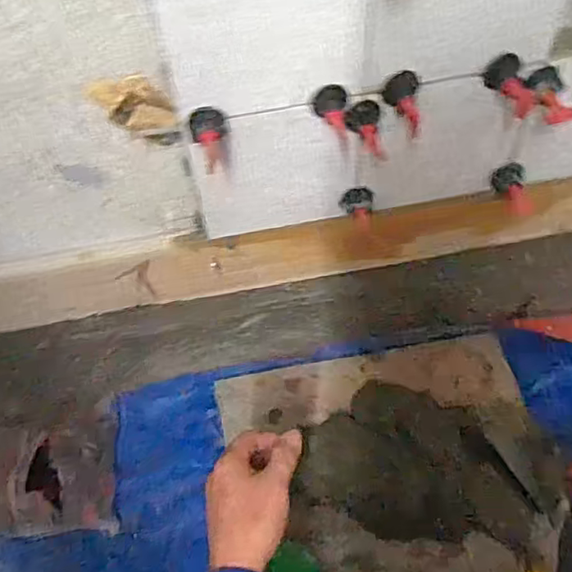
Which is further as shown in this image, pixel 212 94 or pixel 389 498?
pixel 389 498

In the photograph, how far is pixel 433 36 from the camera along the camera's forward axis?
18.04 inches

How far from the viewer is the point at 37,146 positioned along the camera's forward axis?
0.50 meters

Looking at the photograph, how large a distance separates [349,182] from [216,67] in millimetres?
184

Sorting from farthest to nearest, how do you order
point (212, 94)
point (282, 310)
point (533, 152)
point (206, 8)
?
1. point (282, 310)
2. point (533, 152)
3. point (212, 94)
4. point (206, 8)

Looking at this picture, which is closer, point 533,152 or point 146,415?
point 533,152

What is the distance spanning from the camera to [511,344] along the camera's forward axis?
902 mm

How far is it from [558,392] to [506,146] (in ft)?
1.53

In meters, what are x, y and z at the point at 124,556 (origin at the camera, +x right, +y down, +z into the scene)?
(-0.225, 0.375, 0.831)

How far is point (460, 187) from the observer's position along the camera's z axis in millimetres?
614

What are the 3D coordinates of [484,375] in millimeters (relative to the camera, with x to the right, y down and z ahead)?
(281, 127, 876)

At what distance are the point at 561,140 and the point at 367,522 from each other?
51.7 cm

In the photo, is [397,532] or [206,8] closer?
[206,8]

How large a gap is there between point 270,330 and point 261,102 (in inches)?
15.05

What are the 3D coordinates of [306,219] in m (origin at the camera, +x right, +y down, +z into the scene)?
(0.019, -0.067, 0.598)

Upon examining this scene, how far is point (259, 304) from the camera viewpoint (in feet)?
2.44

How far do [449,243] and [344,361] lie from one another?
272 mm

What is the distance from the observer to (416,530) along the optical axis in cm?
78.9

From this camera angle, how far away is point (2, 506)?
0.79 meters

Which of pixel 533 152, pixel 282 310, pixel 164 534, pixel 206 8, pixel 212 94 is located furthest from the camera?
pixel 164 534

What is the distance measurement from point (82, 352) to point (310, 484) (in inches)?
14.40

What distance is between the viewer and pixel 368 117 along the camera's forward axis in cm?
50.1

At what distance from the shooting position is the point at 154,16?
395 mm
